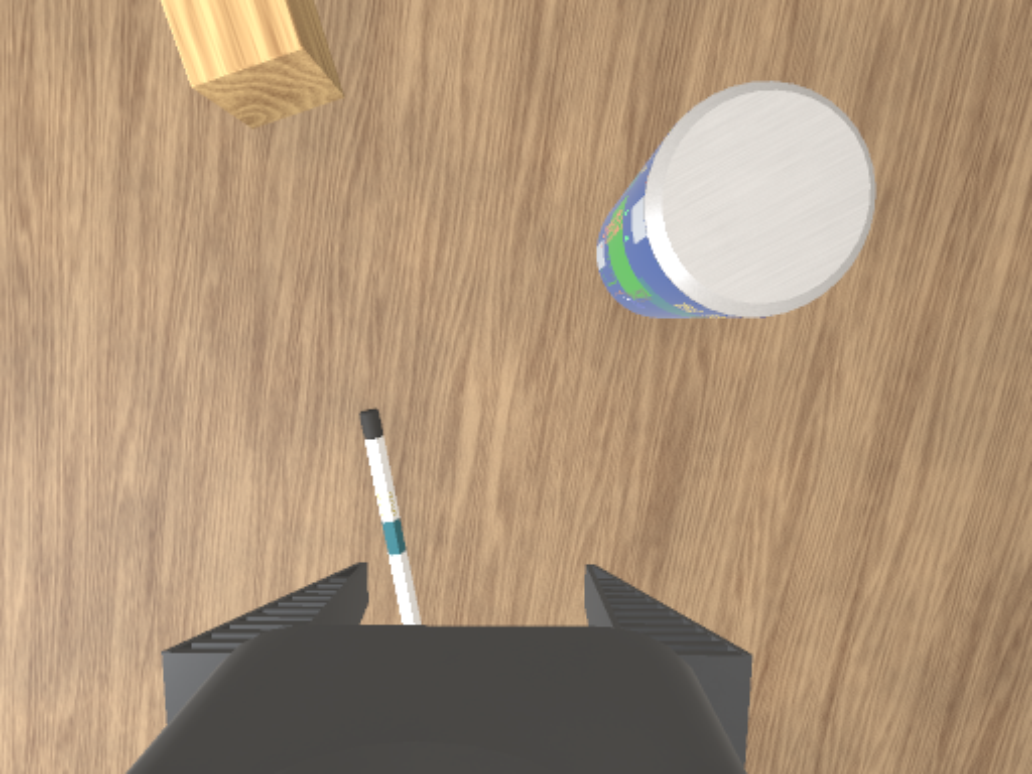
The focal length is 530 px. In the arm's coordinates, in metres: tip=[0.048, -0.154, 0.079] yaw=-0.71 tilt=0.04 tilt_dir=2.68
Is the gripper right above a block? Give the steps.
Block: pixel (254, 55)
Spot straight below the gripper: (498, 474)
Offset right in the picture ≈ -0.098 m
Offset up in the picture ≈ 0.190 m
Picture right, in the arm's axes = (cos(yaw), sin(yaw)) = (cos(-0.71), sin(-0.71)) = (0.758, -0.652)
Picture up, in the arm's axes = (-sin(yaw), cos(yaw)) = (0.652, 0.758)
Move = offset right * picture right + offset up * picture up = -0.098 * (0.758, -0.652) + 0.190 * (0.652, 0.758) = (0.050, 0.208) m
New position = tip + move = (0.048, -0.154) + (0.050, 0.208) = (0.098, 0.054) m
Length of the move = sqrt(0.050^2 + 0.208^2) = 0.214 m
Lined up (within 0.02 m)? 0.214 >= 0.02, so no
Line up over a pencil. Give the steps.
Pencil: pixel (390, 514)
Spot straight below the gripper: (498, 474)
Offset right in the picture ≈ -0.058 m
Offset up in the picture ≈ -0.020 m
Picture right, in the arm's axes = (cos(yaw), sin(yaw)) = (cos(-0.71), sin(-0.71)) = (0.758, -0.652)
Picture up, in the arm's axes = (-sin(yaw), cos(yaw)) = (0.652, 0.758)
Move = offset right * picture right + offset up * picture up = -0.058 * (0.758, -0.652) + (-0.020) * (0.652, 0.758) = (-0.057, 0.023) m
New position = tip + move = (0.048, -0.154) + (-0.057, 0.023) = (-0.009, -0.131) m
Length of the move = sqrt((-0.057)^2 + 0.023^2) = 0.061 m
Lined up to begin with (within 0.02 m)? 0.061 >= 0.02, so no
